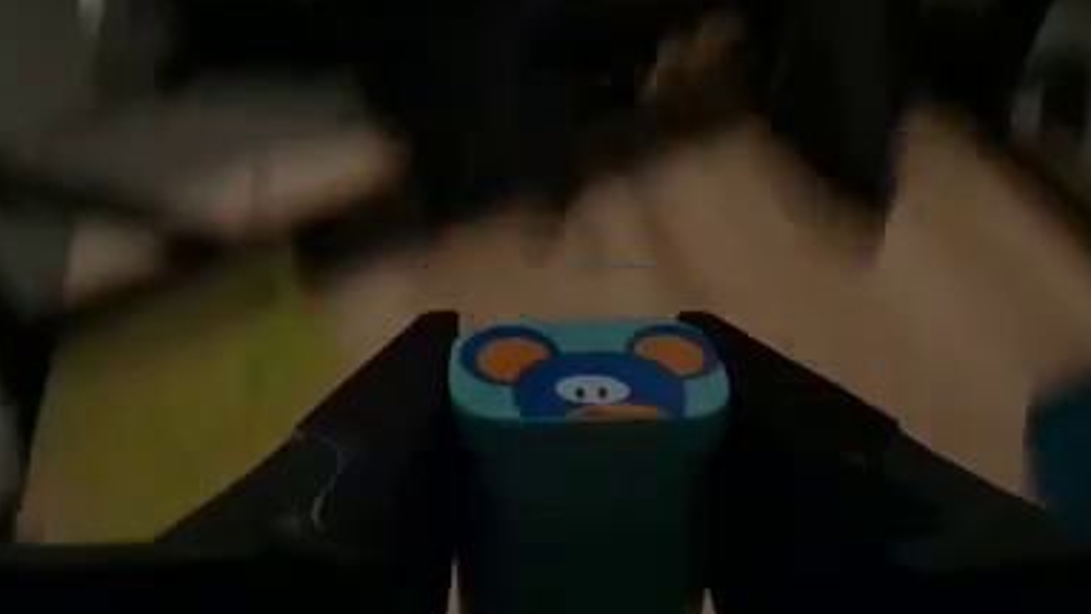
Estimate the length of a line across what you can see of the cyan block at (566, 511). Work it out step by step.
True size: about 2.2 cm
Opposite edges: (461, 511), (706, 511)
Size in pixels = 706 - 461 = 245 px
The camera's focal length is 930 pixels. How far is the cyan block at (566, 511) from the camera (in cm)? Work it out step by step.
Depth = focal length * true size / size in pixels = 930 * 2.2 / 245 = 8.4 cm
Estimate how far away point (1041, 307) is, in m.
0.55
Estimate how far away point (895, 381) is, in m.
0.54
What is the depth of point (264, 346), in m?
0.67
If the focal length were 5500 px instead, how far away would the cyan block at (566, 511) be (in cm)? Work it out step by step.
Depth = focal length * true size / size in pixels = 5500 * 2.2 / 245 = 49.4 cm
